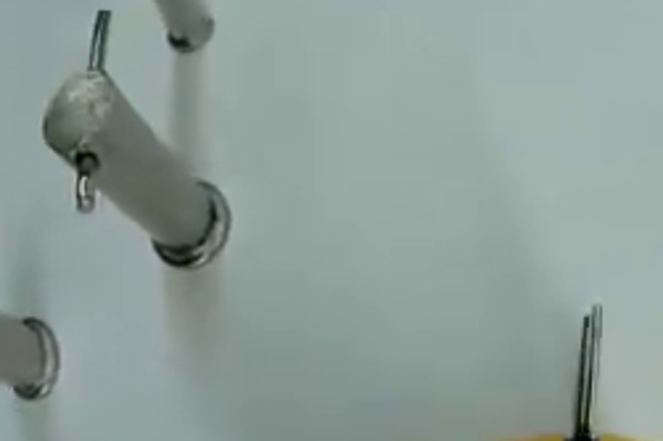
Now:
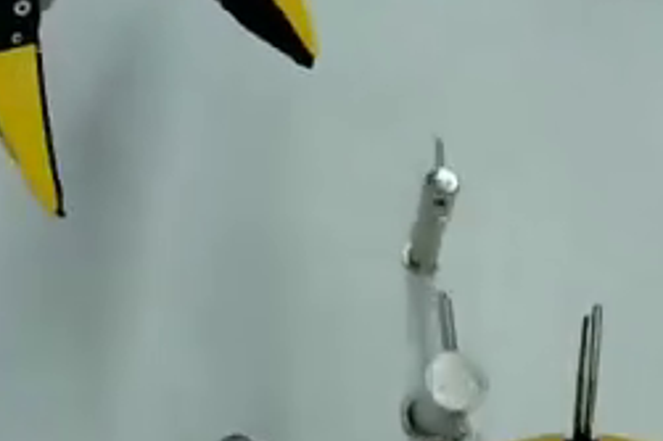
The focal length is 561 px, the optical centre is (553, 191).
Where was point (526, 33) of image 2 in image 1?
out of view
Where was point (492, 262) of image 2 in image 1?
[281, 10]
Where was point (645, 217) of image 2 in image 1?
out of view
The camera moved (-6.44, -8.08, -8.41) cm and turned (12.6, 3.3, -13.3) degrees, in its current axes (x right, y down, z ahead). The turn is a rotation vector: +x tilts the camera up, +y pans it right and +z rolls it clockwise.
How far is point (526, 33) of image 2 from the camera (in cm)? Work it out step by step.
In image 1: out of view, so can't triangulate
Estimated depth: about 37.0 cm
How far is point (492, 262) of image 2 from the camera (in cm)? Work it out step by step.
In image 1: (281, 10)
Lens distortion: too large to triangulate
Estimated depth: about 26.5 cm
